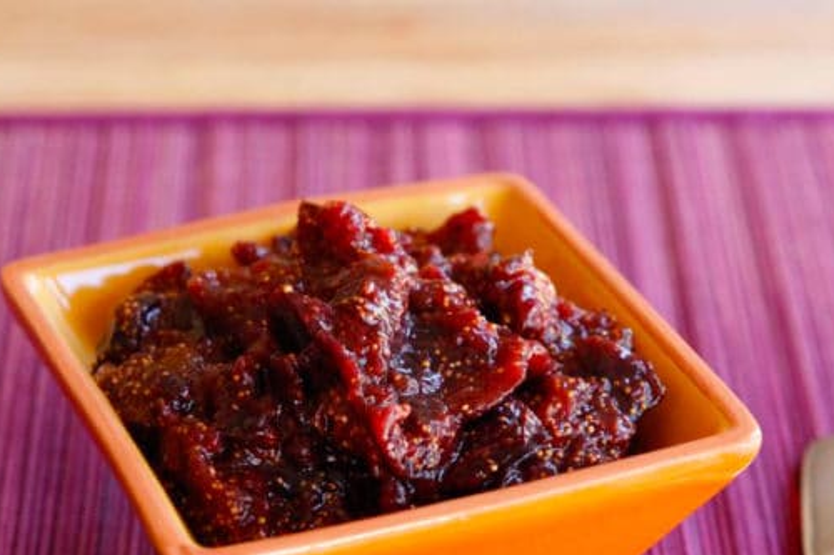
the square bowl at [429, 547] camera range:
0.417 meters
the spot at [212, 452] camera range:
0.434 meters
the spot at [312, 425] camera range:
0.434 meters
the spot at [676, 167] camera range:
0.669 meters
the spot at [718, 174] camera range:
0.666 meters
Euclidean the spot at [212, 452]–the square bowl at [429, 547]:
0.054 meters
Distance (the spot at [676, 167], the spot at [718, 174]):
0.014 meters
